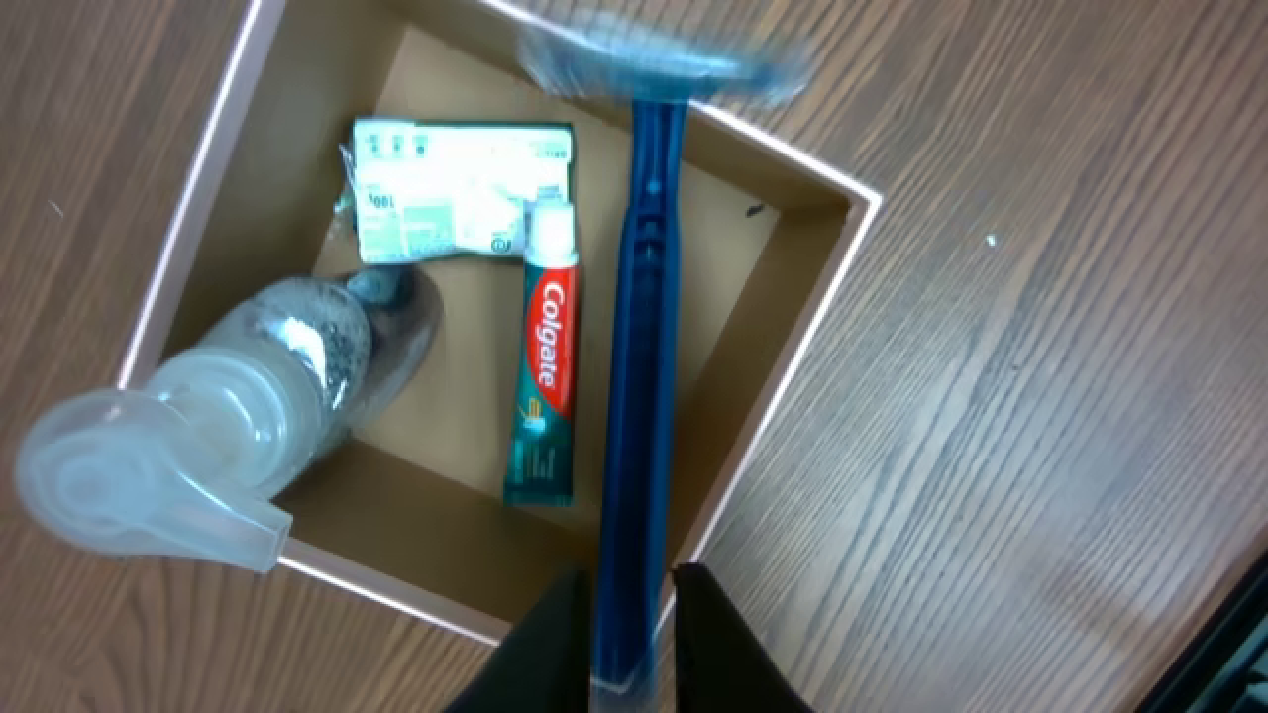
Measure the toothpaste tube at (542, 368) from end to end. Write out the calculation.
Real size ≈ 13.9 cm
Opposite edges: (537, 504), (549, 202)
Size in pixels = √((549 − 537)² + (504 − 202)²) = 302 px
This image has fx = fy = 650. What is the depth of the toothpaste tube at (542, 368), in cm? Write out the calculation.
Depth = focal length × real size / size in pixels = 650 × 13.9 / 302 = 29.9 cm
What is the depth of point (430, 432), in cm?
30.7
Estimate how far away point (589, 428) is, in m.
0.309
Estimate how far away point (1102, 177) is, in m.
0.297
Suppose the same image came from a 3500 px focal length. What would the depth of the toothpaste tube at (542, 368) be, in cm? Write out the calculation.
Depth = focal length × real size / size in pixels = 3500 × 13.9 / 302 = 161.1 cm
